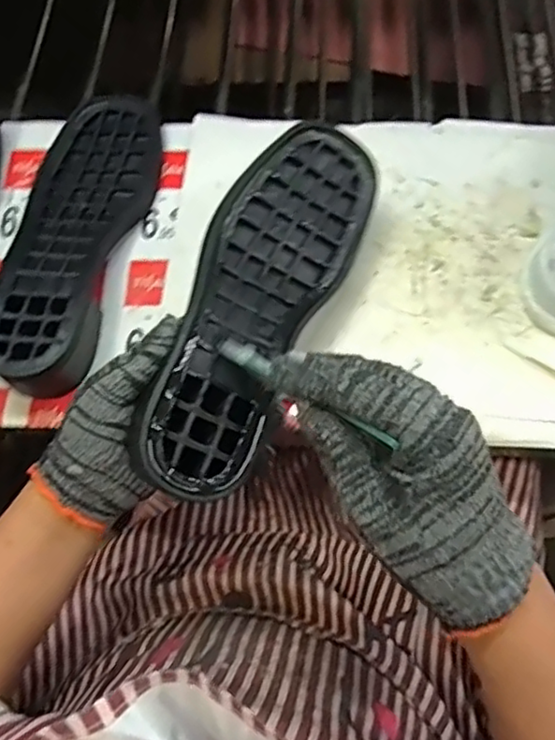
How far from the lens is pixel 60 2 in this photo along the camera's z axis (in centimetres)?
66.0

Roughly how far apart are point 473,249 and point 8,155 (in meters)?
0.39

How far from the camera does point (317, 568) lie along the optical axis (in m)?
0.55

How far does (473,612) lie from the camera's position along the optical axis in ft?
0.88

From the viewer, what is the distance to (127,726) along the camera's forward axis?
0.803 feet

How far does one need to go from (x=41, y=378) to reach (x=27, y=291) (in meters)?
0.07

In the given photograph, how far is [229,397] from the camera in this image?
0.36m

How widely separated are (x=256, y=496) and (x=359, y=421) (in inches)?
13.62

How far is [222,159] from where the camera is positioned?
0.52 meters

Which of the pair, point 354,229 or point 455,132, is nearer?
point 354,229

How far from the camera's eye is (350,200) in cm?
43.1

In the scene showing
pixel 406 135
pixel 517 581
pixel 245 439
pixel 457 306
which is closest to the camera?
pixel 517 581

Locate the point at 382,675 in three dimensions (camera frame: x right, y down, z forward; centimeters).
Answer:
(6.8, 19.8, 42.3)

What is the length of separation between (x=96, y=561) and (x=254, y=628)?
17.9 cm

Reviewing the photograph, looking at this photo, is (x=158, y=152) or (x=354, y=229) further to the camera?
(x=158, y=152)

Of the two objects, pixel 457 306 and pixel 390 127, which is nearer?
pixel 457 306

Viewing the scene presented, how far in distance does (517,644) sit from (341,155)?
307 mm

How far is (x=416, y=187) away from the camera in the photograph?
1.633 ft

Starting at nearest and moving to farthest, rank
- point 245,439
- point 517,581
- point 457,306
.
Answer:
point 517,581 → point 245,439 → point 457,306

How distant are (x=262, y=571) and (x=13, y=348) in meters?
0.25

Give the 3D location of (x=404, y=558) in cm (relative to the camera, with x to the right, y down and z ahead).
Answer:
(5.3, 7.8, 26.9)

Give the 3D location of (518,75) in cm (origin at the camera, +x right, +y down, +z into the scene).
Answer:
(34.7, -42.2, 89.1)

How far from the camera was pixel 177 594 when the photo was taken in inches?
20.21
